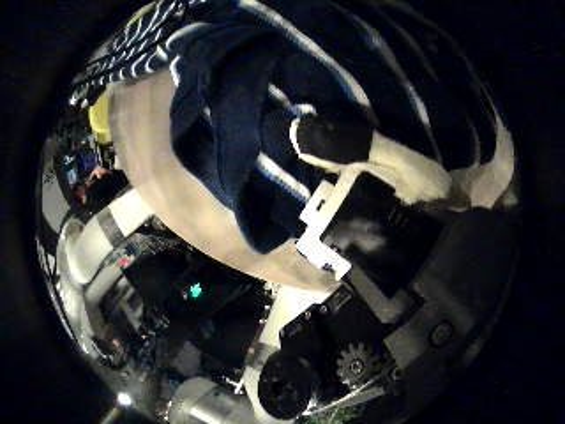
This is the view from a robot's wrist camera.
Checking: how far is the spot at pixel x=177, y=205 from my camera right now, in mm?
118 mm
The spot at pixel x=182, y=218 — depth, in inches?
5.0 in
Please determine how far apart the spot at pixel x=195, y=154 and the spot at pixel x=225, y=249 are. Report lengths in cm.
9.4 cm
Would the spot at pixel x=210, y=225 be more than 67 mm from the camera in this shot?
yes
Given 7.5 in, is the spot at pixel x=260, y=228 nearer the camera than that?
yes
